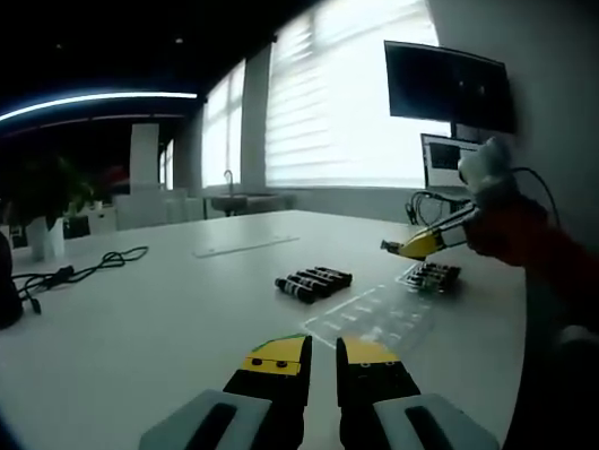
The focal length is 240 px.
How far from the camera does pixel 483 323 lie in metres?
0.188

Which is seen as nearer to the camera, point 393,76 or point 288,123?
point 393,76

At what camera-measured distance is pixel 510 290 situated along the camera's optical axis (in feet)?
0.796

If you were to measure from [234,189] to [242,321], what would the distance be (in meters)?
2.957

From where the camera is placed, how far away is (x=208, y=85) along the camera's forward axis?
11.734ft

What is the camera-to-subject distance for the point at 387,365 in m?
0.081

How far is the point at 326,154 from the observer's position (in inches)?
70.40

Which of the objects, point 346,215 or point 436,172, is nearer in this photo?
point 436,172

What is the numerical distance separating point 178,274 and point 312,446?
1.330 feet

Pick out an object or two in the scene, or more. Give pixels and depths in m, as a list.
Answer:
- long white table [154, 311]: 0.273 m
- dark flat wall monitor [448, 84]: 0.716 m

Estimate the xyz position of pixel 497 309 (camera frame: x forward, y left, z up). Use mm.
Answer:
(206, -244, -101)

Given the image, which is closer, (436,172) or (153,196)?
(436,172)

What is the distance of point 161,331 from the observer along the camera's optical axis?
0.225 meters

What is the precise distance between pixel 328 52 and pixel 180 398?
214.2cm

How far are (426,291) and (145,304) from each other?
0.410 m

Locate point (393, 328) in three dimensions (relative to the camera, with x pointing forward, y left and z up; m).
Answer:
(0.217, -0.096, -0.106)

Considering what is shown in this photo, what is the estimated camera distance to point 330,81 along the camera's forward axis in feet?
5.323

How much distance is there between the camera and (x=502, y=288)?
0.832 feet
